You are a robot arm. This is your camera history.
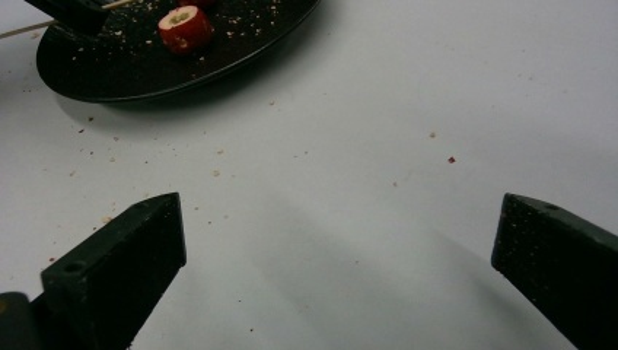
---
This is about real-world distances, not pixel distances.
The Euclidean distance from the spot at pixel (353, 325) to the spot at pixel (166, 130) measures 14.0 centimeters.
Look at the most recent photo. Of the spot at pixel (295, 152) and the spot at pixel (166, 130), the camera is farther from the spot at pixel (166, 130).
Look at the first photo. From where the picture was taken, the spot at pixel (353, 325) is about 10.5 centimeters away.
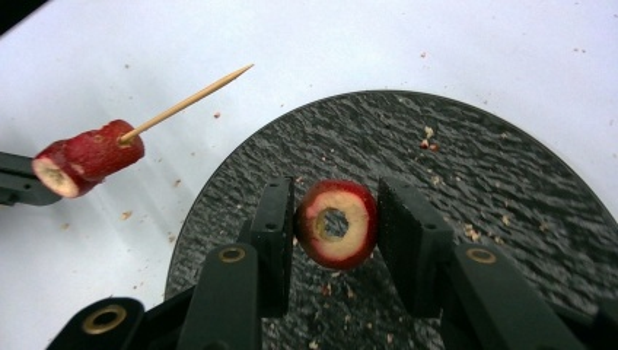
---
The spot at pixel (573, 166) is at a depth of 16.1 centimeters.
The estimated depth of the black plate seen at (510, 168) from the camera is 15.1 centimeters.
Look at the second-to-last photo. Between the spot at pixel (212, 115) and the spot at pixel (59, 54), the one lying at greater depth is the spot at pixel (59, 54).
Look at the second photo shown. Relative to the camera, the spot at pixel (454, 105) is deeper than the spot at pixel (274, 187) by 7.0 centimeters.
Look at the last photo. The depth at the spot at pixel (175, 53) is 25.7 centimeters.
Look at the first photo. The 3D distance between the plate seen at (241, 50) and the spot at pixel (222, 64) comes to 1.7 centimeters.
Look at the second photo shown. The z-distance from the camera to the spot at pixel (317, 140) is 18.0 centimeters.
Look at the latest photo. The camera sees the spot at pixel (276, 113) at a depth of 21.4 centimeters.
